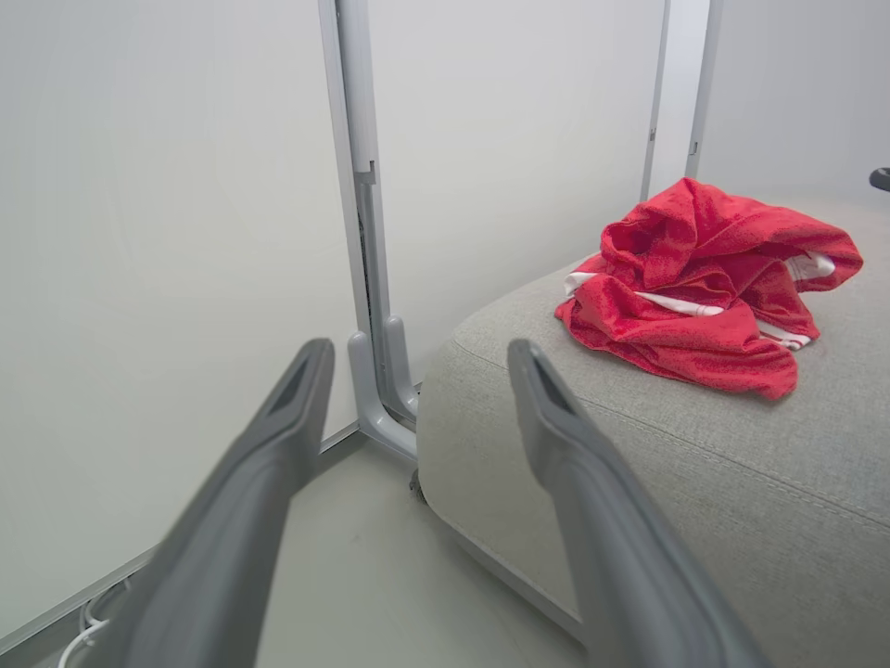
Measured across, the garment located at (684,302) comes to 194 millimetres.
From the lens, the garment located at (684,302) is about 383 millimetres away.
